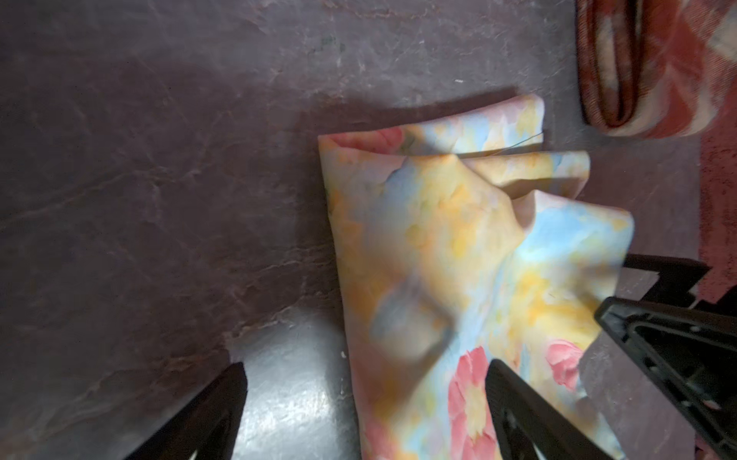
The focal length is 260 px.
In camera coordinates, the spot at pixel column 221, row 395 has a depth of 79 millimeters.
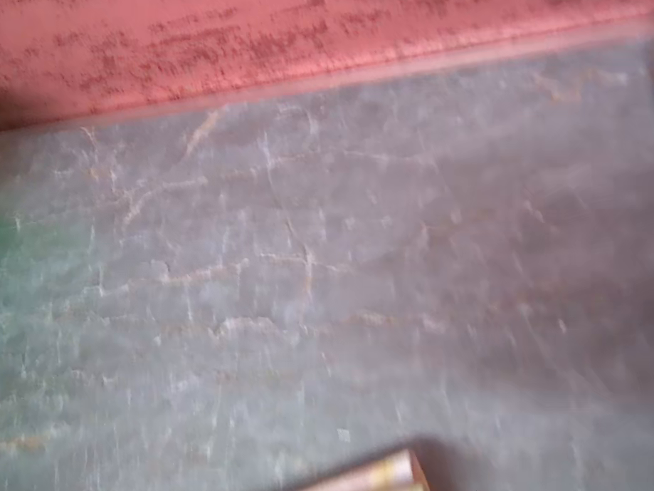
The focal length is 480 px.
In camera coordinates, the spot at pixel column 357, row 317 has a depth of 257 millimeters.
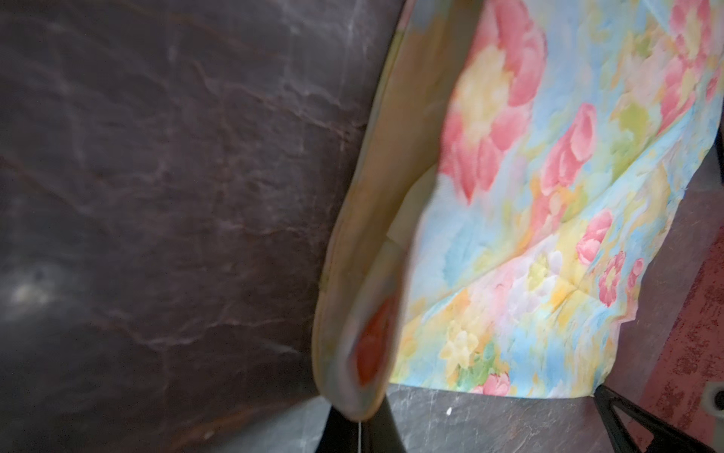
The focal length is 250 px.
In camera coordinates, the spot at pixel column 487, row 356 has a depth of 139 millimeters.
